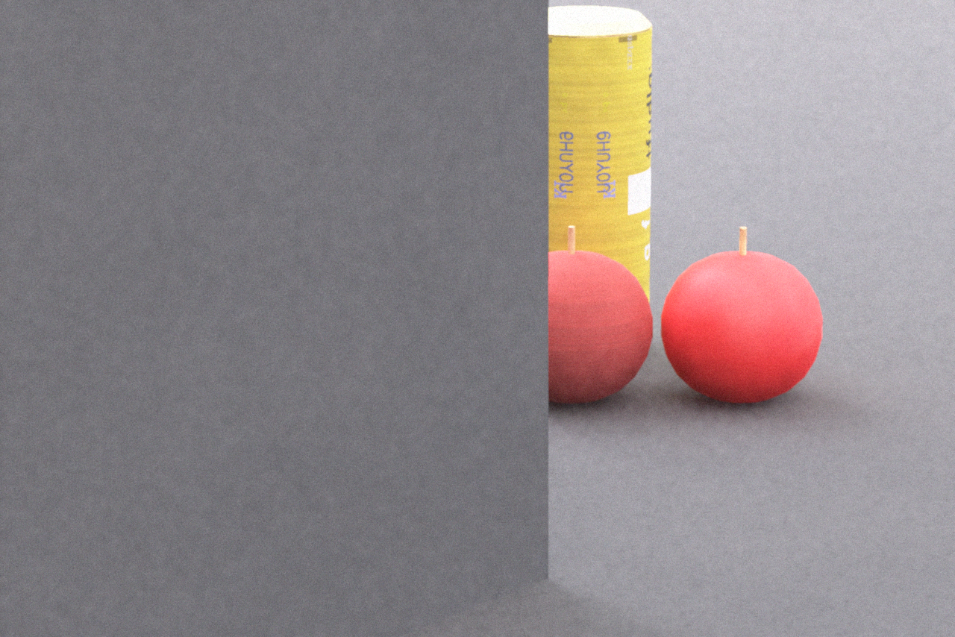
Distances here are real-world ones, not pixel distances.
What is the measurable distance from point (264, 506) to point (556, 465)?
0.230 metres

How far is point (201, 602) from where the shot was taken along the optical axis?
790 mm

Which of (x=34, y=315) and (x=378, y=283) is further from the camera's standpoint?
(x=378, y=283)

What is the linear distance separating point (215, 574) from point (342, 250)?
0.313 ft

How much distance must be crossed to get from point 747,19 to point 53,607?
132.8 centimetres

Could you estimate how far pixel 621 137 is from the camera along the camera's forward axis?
3.680 feet

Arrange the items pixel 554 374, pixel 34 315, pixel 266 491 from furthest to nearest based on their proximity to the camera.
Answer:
pixel 554 374
pixel 266 491
pixel 34 315

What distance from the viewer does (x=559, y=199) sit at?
1.125 m

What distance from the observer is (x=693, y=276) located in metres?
1.078

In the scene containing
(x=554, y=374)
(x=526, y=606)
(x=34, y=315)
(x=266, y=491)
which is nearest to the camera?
(x=34, y=315)

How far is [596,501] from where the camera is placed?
0.977 m

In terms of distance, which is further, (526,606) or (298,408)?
(526,606)

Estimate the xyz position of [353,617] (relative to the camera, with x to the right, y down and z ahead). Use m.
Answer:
(-0.035, 0.085, 0.838)

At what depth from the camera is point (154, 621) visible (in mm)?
778

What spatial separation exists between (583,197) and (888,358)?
0.454ft

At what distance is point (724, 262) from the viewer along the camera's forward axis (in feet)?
3.532

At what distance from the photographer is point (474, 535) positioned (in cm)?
87.3

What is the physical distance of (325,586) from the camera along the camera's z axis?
827 mm

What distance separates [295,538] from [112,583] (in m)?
0.067

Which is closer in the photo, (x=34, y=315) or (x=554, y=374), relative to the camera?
(x=34, y=315)

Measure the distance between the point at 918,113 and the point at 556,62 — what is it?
59.8 centimetres

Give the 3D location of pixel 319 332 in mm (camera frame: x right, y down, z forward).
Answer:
(-43, 4, 808)

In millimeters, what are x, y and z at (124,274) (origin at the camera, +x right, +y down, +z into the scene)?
(-90, -11, 750)
